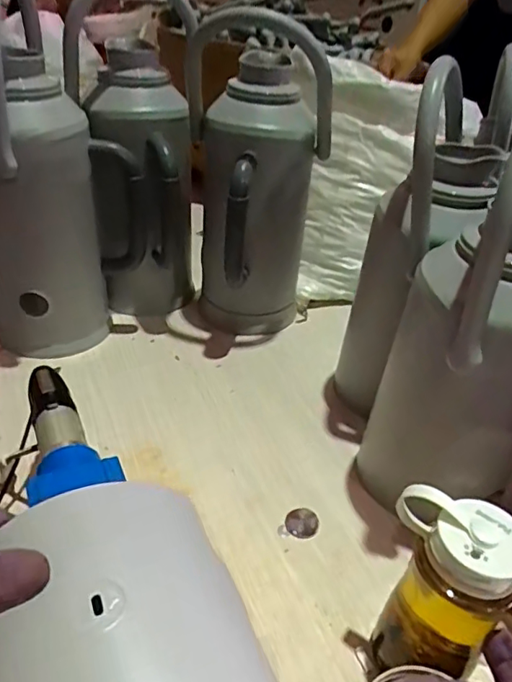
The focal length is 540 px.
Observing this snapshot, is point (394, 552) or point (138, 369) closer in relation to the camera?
point (394, 552)

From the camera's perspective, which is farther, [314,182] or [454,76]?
[314,182]

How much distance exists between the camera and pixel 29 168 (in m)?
0.622

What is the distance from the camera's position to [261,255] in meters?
0.811

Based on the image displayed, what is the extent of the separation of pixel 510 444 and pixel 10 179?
0.621 metres

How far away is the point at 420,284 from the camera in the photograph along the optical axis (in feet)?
1.670

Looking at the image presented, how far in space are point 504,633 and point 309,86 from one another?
2.101 ft

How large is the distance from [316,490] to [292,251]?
375mm

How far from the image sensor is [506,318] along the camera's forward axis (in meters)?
0.434

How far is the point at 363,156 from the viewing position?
0.914m

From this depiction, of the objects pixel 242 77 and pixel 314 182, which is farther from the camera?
pixel 314 182

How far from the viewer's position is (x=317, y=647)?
1.588 feet

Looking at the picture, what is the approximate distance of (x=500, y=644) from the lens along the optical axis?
1.261 feet

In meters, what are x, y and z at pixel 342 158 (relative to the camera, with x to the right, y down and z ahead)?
(0.140, -0.296, 0.883)

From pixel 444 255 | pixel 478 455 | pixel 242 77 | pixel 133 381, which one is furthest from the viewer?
pixel 133 381

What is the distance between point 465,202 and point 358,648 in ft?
1.464

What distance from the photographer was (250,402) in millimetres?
757

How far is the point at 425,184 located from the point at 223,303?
0.423 meters

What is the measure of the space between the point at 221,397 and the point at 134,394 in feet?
0.393

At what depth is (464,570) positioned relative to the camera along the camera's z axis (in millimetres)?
366

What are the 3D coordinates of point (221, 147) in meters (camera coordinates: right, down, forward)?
(-0.046, -0.255, 0.721)

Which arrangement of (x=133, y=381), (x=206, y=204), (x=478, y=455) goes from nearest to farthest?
(x=478, y=455) < (x=133, y=381) < (x=206, y=204)

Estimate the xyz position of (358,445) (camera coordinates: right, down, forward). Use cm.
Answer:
(13.2, 13.6, 69.4)
